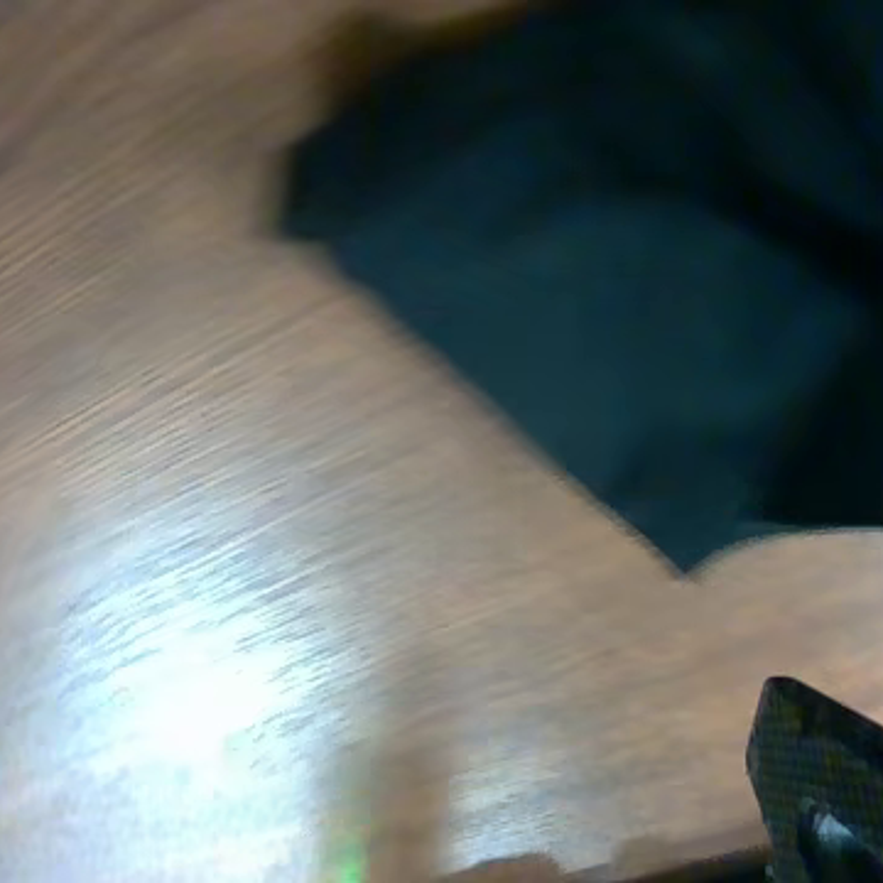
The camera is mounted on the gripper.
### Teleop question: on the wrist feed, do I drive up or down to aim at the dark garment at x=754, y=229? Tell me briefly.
Up from the camera's view.

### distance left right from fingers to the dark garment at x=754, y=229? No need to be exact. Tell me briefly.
That's 7 centimetres right.

